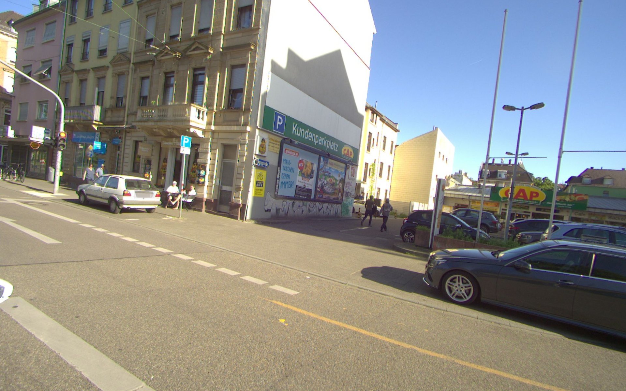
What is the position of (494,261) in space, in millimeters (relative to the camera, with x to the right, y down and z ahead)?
(3349, 1032, 5980)

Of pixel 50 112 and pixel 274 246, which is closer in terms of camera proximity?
pixel 274 246

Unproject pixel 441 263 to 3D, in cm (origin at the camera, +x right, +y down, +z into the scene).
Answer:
(254, 114, 644)

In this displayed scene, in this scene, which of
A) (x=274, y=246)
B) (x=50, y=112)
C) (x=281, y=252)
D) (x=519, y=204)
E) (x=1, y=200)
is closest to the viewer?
(x=281, y=252)

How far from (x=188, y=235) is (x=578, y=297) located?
9.54 m

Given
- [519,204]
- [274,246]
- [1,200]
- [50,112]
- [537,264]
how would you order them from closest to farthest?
[537,264]
[274,246]
[1,200]
[50,112]
[519,204]

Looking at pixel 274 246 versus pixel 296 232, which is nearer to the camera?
pixel 274 246

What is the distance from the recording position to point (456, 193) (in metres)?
50.3

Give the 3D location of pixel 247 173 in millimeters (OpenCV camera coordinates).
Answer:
(-3015, -1346, 14591)

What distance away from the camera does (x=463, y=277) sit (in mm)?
6243

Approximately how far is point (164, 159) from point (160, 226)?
8239 millimetres

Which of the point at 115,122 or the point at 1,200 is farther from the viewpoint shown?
the point at 115,122

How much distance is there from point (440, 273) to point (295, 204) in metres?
12.0

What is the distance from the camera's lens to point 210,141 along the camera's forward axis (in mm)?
15648

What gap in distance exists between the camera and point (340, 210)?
22641mm

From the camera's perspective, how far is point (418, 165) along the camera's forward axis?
4553cm

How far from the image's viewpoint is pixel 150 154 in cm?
1789

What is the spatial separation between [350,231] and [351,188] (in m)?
8.24

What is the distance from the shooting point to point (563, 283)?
539 cm

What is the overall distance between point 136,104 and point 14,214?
11603 mm

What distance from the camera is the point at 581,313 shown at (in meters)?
5.27

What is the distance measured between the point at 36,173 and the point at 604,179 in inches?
4165

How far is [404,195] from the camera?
46497 millimetres
